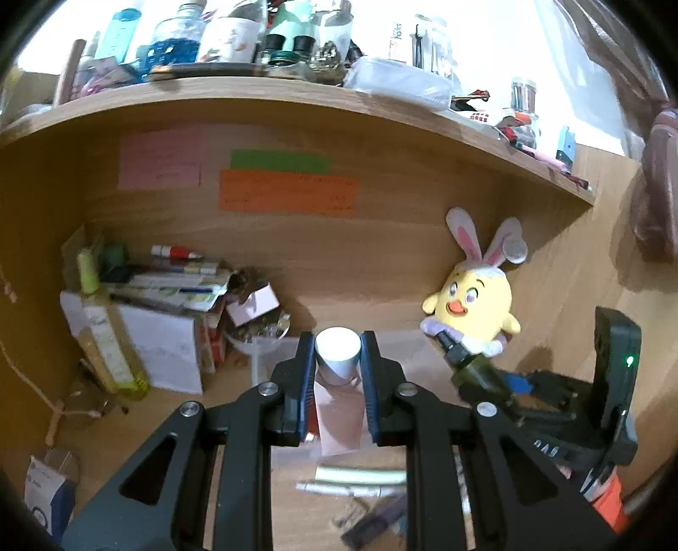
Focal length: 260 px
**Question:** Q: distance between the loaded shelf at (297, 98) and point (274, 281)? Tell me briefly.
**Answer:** Best guess: 32.8 cm.

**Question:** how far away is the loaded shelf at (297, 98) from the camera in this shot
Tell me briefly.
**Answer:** Roughly 13.1 cm from the viewpoint.

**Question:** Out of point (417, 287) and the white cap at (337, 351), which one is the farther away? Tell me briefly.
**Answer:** It would be point (417, 287).

